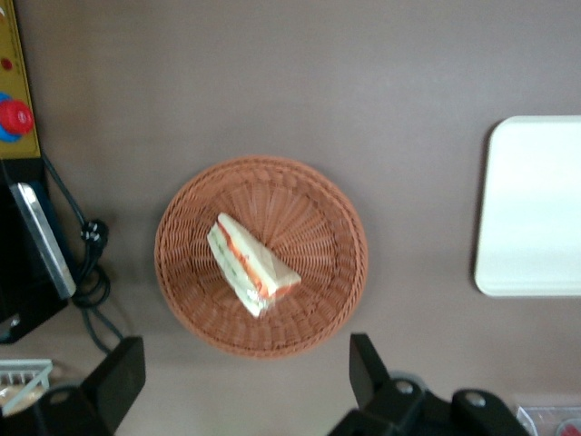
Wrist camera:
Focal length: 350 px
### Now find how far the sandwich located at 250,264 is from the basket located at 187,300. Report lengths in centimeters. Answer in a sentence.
Going straight from the basket located at 187,300 to the sandwich located at 250,264 covers 14.3 cm.

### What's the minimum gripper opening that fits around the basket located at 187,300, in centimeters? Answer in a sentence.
From the image, the width of the basket located at 187,300 is estimated at 29.2 cm.

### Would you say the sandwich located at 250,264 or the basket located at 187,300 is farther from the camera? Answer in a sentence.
In terms of distance to the camera, between the sandwich located at 250,264 and the basket located at 187,300 the larger belongs to the basket.

